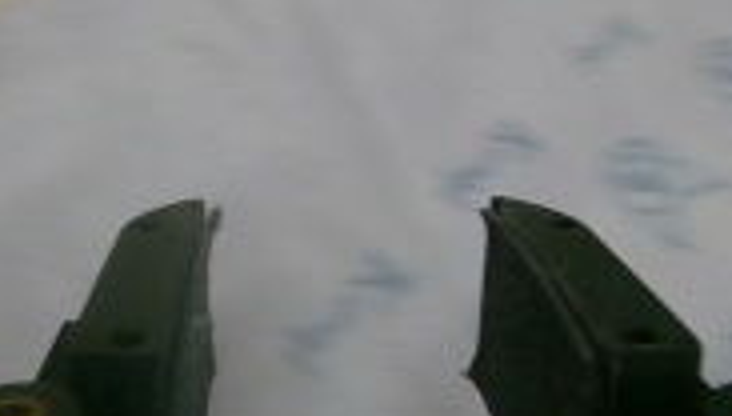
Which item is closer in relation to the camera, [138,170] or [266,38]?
[138,170]

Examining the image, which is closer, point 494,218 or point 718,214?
point 494,218

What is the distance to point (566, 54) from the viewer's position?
0.21m

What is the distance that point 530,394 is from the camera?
0.09 meters

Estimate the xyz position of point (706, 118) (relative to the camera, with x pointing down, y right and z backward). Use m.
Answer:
(-0.022, 0.081, -0.219)

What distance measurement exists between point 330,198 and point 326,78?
0.03 meters

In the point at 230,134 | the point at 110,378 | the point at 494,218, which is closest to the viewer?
the point at 110,378

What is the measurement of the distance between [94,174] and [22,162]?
0.01 m

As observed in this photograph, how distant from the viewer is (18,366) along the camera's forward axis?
12.5 centimetres

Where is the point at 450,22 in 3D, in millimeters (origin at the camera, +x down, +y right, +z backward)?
(-42, 18, -201)

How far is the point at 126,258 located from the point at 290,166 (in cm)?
7.7

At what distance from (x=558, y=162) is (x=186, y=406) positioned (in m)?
0.13

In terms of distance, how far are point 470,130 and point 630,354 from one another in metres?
0.12

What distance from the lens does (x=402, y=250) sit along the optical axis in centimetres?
16.4

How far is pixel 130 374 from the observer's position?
0.07 m

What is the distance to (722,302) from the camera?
7.44 inches

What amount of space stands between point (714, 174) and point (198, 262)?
15.5 centimetres

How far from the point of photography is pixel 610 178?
0.640 ft

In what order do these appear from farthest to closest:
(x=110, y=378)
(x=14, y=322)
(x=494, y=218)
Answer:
(x=14, y=322), (x=494, y=218), (x=110, y=378)

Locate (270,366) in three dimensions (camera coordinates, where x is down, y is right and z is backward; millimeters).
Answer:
(26, -16, -141)

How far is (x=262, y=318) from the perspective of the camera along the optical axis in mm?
145

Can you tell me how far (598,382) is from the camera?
76 mm

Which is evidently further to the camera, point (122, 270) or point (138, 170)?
point (138, 170)
